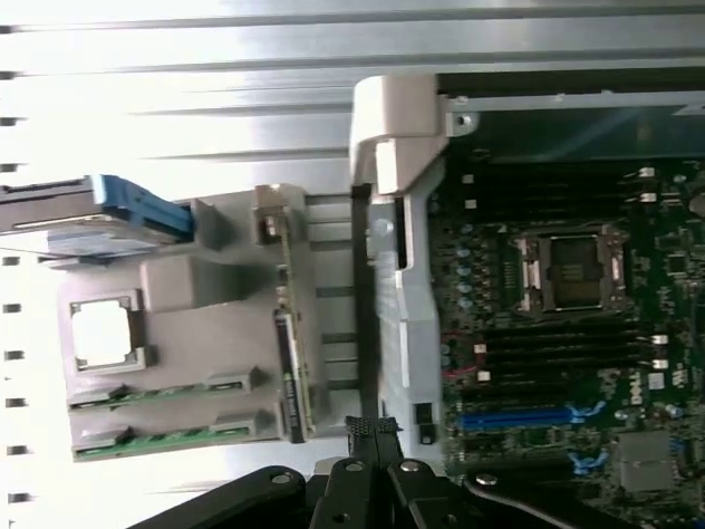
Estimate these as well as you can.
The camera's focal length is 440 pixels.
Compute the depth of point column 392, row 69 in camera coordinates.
Roughly 15.3 inches.
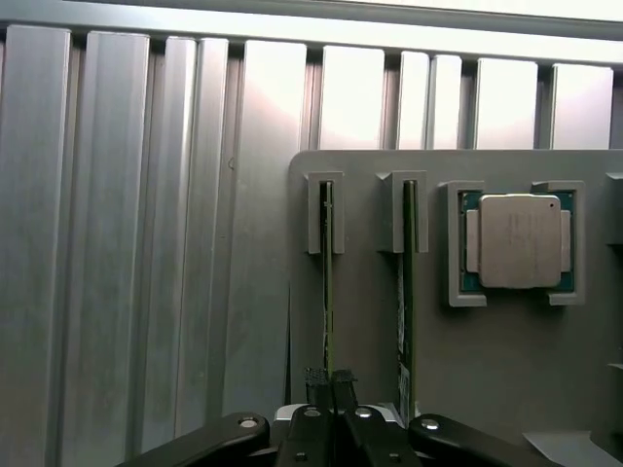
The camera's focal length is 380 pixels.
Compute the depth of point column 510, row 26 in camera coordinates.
Roughly 7.7 inches.
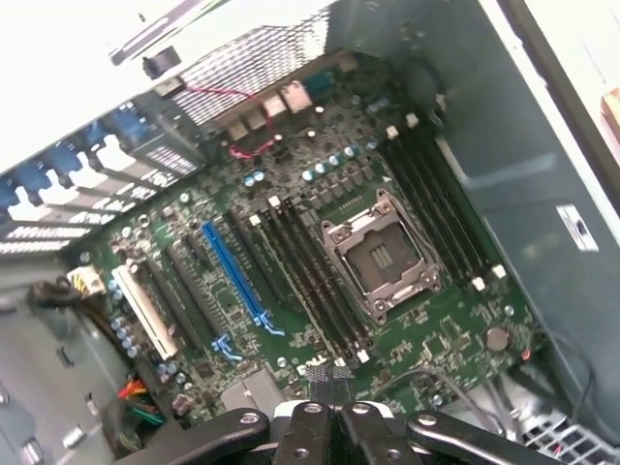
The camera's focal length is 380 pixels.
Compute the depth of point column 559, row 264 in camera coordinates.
Roughly 10.4 inches.
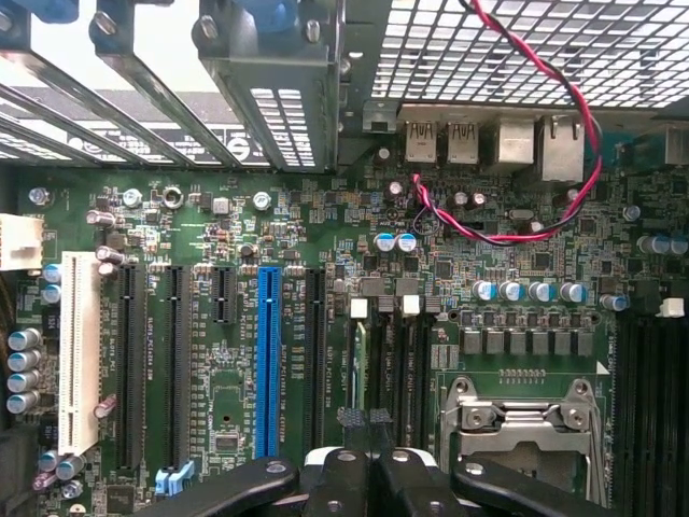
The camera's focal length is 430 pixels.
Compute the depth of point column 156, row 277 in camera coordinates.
Roughly 7.6 inches.
